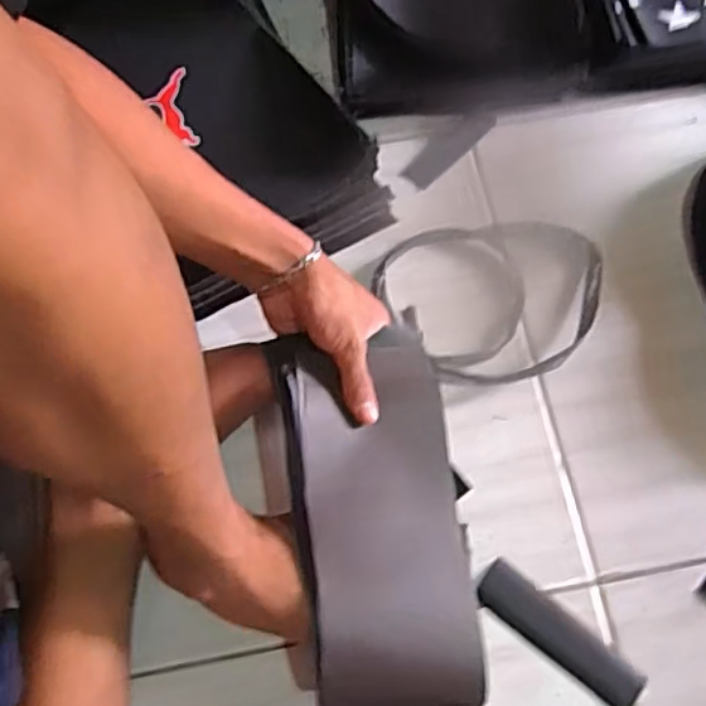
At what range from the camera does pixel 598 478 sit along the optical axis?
1.886 feet

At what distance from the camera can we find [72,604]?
1.643ft

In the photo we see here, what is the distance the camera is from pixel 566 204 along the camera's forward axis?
645 millimetres

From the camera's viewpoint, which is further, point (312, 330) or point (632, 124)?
point (632, 124)

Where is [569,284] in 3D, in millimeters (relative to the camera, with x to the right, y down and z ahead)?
(176, -56, 610)

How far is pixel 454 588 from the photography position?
507 millimetres

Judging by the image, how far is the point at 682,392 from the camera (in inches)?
23.29

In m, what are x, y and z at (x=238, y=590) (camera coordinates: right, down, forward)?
(-0.069, 0.143, 0.462)

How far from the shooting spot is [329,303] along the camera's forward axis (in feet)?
1.630

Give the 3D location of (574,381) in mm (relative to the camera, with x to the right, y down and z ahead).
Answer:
(176, 22, 598)

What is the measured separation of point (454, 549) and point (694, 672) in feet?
0.632

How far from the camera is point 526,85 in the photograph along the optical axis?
2.174 feet

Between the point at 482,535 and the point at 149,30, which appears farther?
the point at 149,30

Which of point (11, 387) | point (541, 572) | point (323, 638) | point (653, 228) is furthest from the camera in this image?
point (653, 228)

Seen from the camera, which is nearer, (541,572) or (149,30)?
(541,572)

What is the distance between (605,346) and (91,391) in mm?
458

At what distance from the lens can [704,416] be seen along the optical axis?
1.917ft

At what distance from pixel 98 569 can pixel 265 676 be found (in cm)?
13.7

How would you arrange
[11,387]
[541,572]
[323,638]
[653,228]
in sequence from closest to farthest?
[11,387]
[323,638]
[541,572]
[653,228]

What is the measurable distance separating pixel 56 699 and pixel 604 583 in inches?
14.70

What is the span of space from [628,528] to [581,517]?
0.034m

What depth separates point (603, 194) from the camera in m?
0.651

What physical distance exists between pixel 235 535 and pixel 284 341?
0.153 m
